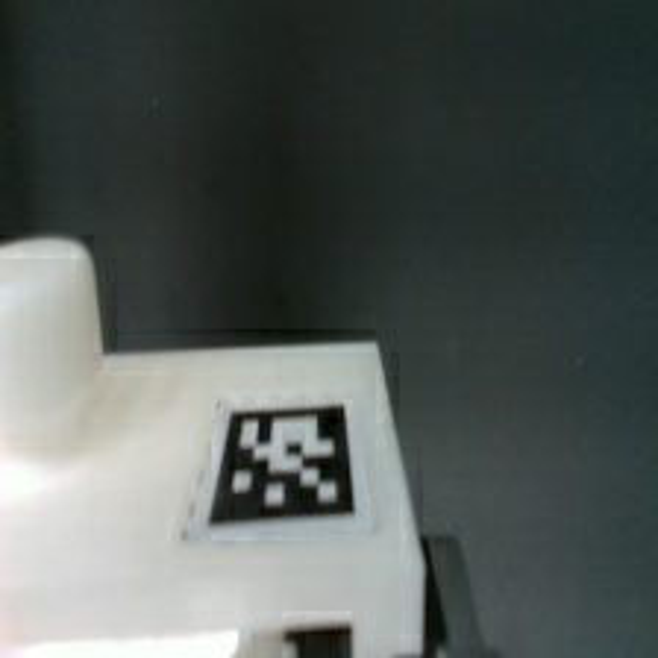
### depth from camera for pixel (583, 621)
0.185 m

### depth from camera for pixel (577, 251)
0.160 m

### depth from camera for pixel (591, 183)
0.156 m

### depth from camera for pixel (348, 254)
0.162 m

### depth from camera for pixel (309, 80)
0.152 m

### depth from camera for pixel (635, 51)
0.148 m

### How far is pixel (280, 236) from where the picture was taken?
0.162 m

